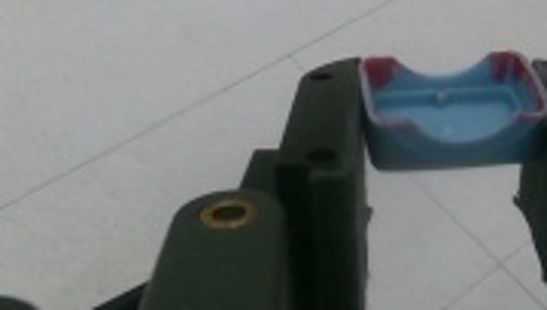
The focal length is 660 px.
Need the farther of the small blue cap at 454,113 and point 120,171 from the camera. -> Point 120,171.
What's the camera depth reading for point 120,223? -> Approximately 178 mm.
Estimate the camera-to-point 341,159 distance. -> Approximately 77 mm.
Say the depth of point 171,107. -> Approximately 200 mm.
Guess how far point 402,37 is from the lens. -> Approximately 207 mm.
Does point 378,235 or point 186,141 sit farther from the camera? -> Point 186,141.
